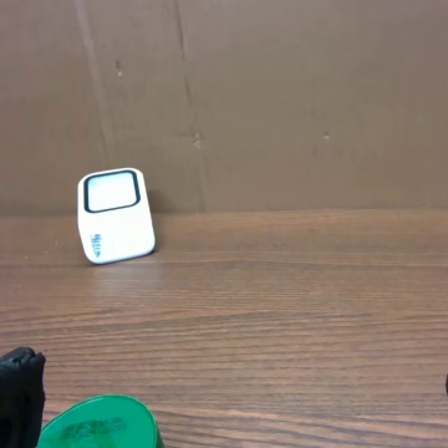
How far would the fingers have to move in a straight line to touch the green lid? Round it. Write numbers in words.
fifteen centimetres
